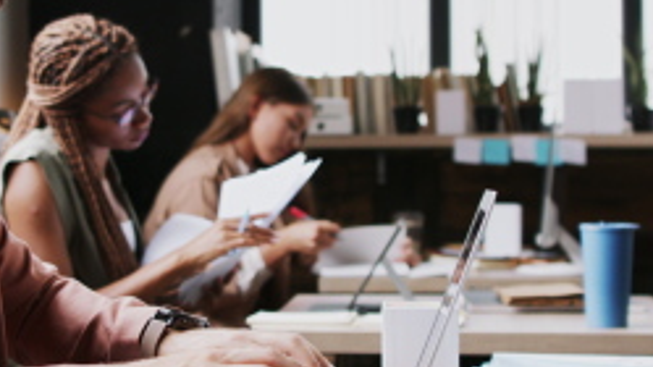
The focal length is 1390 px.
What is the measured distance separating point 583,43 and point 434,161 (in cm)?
80

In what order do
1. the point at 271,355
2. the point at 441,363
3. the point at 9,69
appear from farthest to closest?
the point at 9,69
the point at 441,363
the point at 271,355

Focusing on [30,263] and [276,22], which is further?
[276,22]

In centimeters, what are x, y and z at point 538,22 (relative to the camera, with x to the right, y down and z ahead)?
(77, -59, 507)

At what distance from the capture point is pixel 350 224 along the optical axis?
4835mm

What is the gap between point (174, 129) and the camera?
15.2 ft

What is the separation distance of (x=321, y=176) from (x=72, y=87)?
2382 mm

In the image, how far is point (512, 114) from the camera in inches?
184

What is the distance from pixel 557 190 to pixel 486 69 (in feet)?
1.54

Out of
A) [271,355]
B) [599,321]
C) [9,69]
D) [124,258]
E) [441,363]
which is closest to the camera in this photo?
[271,355]

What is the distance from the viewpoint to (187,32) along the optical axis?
4612 millimetres

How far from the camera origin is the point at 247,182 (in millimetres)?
2343

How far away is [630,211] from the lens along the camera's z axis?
15.5ft

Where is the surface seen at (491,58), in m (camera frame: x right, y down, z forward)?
(0.56, -0.42, 4.74)

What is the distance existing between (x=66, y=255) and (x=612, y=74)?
3177 mm

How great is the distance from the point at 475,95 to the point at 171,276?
2504 millimetres

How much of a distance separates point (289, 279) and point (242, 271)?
803 mm

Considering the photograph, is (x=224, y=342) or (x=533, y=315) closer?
(x=224, y=342)

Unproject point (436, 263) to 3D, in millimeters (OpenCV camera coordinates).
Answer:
(261, 189, 3318)

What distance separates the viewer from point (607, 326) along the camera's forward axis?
6.72 ft

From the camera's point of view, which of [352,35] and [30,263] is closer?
[30,263]

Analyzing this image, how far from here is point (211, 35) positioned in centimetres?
449

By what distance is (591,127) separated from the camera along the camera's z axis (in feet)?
15.0
